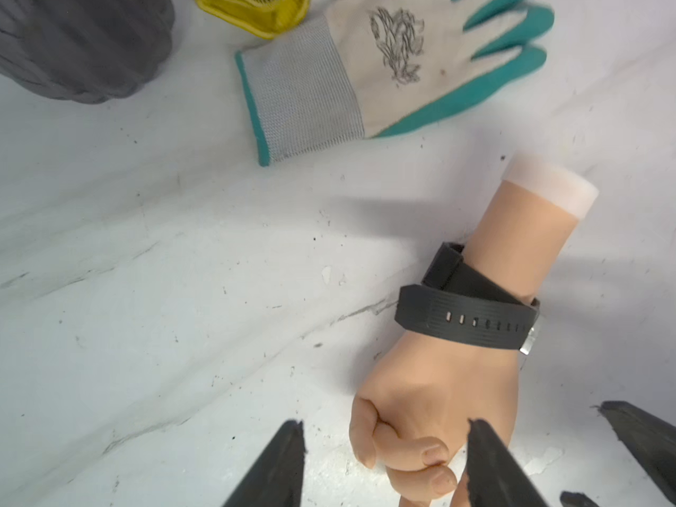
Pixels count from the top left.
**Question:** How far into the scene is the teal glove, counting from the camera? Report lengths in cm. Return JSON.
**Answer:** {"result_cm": 23.7}

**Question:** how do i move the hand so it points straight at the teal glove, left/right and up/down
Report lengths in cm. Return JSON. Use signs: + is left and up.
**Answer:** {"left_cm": -1.8, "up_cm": 8.8}

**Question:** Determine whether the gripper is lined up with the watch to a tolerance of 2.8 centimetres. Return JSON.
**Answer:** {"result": false}

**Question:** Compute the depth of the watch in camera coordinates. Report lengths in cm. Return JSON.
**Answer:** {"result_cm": 17.3}

